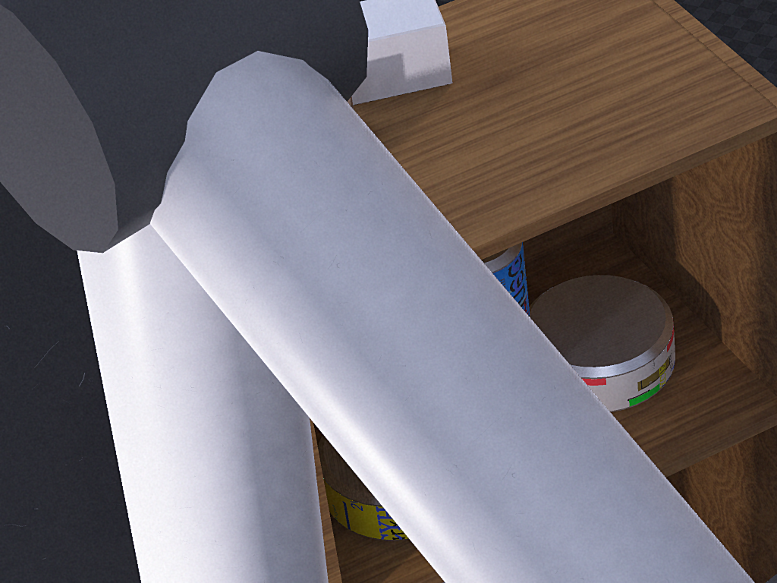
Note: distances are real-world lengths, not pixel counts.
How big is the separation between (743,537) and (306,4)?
76.0 cm

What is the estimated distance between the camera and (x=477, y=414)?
2.714ft

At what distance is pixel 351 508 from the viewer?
1.362 metres

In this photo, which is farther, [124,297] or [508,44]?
[508,44]

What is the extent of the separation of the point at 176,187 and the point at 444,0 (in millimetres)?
2647

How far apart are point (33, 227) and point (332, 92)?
111.0 centimetres

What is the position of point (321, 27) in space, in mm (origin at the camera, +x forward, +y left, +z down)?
(873, 23, -89)

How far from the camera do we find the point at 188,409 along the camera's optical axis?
3.166ft

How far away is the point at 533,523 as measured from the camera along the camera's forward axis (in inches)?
32.29

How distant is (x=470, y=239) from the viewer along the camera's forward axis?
4.061 feet

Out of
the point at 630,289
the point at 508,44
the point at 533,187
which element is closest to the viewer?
the point at 533,187

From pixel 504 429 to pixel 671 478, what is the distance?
80.5 cm

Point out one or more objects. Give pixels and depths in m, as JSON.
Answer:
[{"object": "can", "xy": [610, 335], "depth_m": 1.424}]

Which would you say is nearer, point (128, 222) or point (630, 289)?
point (128, 222)

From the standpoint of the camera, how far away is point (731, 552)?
1.573 m

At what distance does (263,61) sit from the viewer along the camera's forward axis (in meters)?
0.858

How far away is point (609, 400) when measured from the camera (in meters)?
1.417

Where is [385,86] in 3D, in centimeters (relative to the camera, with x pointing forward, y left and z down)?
(132.5, 0.2, -10.5)
